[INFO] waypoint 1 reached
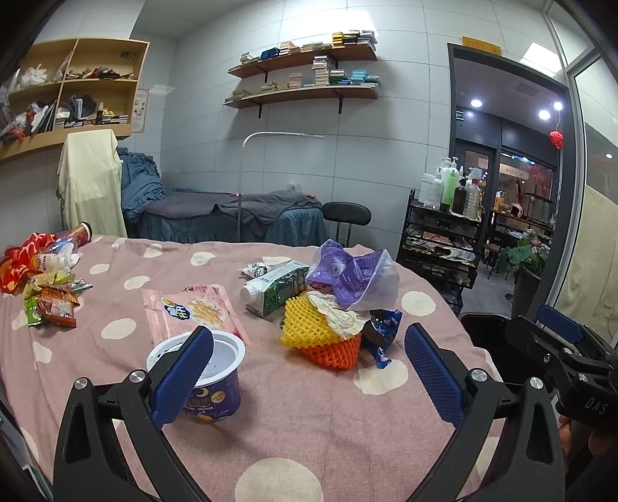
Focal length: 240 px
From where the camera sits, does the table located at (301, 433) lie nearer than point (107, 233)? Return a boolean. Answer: true
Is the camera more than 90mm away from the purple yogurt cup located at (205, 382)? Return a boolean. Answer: true
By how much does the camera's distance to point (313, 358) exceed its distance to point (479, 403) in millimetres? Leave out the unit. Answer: 222
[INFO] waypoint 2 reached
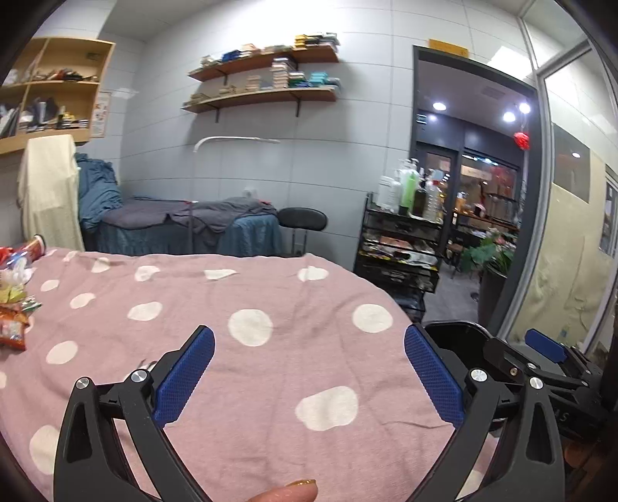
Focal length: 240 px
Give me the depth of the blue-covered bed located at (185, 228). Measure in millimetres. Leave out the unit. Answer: 961
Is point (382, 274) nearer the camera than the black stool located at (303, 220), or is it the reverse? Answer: point (382, 274)
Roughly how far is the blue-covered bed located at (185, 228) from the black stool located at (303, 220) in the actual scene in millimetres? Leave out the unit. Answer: 706
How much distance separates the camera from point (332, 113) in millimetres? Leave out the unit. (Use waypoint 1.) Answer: 1400
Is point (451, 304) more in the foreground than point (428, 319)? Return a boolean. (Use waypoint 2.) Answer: false
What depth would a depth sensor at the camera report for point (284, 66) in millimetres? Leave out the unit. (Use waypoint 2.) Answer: 1121
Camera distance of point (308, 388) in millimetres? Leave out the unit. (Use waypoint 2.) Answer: 260
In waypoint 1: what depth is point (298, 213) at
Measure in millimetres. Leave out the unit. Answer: 1211
